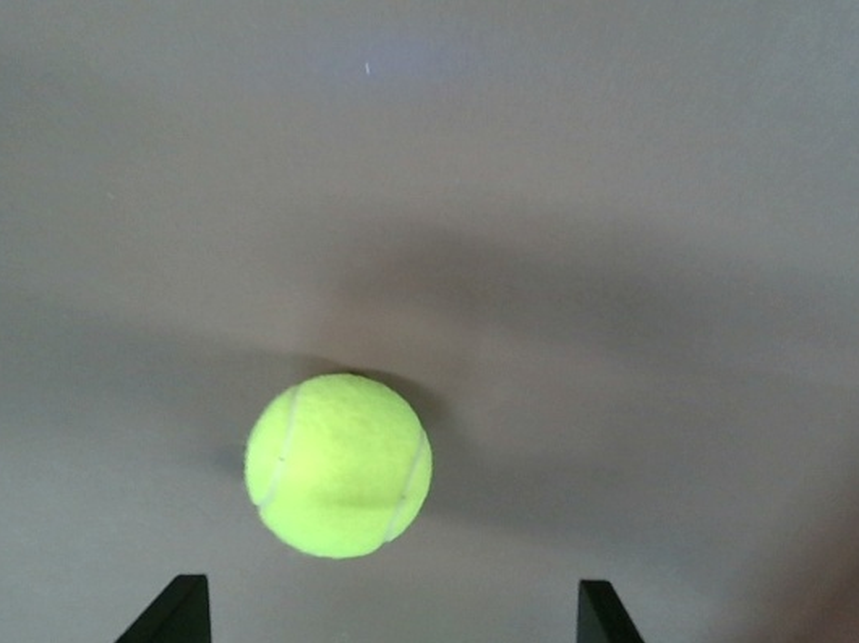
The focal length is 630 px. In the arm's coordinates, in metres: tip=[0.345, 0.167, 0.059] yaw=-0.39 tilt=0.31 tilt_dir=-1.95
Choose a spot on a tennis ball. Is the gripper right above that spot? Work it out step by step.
Tennis ball: pixel (339, 465)
Going straight down, the gripper lands at: (403, 512)
Offset right in the image ~ -0.017 m
Offset up in the image ~ 0.021 m
Image right, in the arm's axes = (cos(yaw), sin(yaw)) = (cos(-0.39), sin(-0.39)) = (0.925, -0.380)
Image up, in the arm's axes = (-sin(yaw), cos(yaw)) = (0.380, 0.925)
Move = offset right * image right + offset up * image up = -0.017 * (0.925, -0.380) + 0.021 * (0.380, 0.925) = (-0.008, 0.026) m
New position = tip + move = (0.345, 0.167) + (-0.008, 0.026) = (0.337, 0.193) m
Length of the move = sqrt((-0.008)**2 + 0.026**2) = 0.027 m
Lined up (within 0.02 m)? 0.027 >= 0.02, so no
